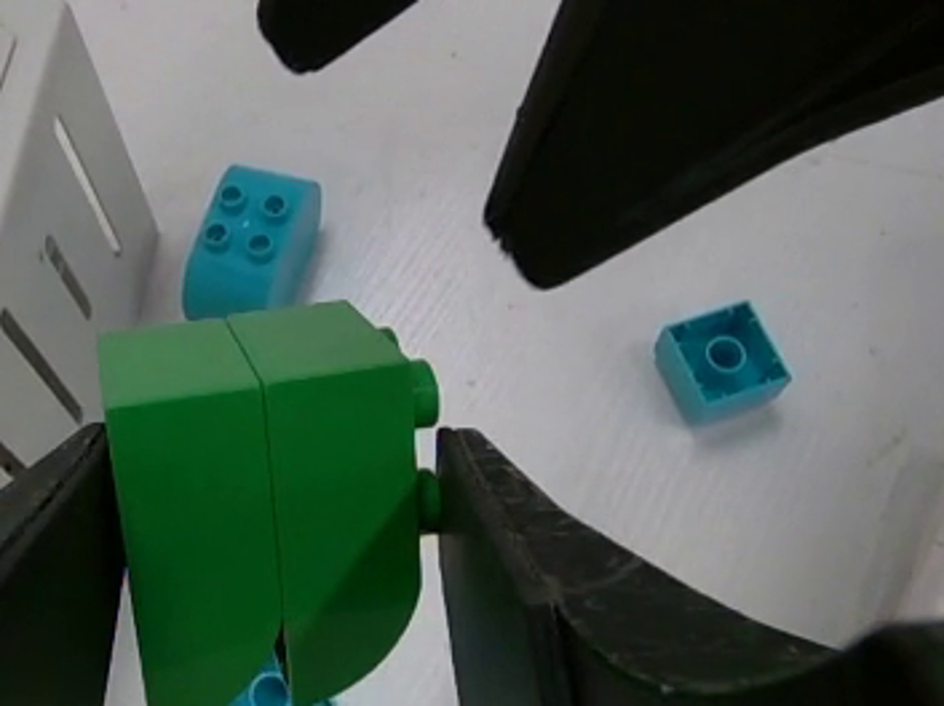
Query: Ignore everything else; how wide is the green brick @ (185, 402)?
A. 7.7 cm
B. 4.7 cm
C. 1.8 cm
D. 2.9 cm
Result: C
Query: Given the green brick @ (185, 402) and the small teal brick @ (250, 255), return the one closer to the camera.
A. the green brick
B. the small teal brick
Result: A
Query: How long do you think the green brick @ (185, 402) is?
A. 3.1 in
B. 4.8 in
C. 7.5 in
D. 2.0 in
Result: D
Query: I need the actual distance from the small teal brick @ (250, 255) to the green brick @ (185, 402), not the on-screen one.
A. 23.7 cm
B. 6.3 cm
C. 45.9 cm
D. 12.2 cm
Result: A
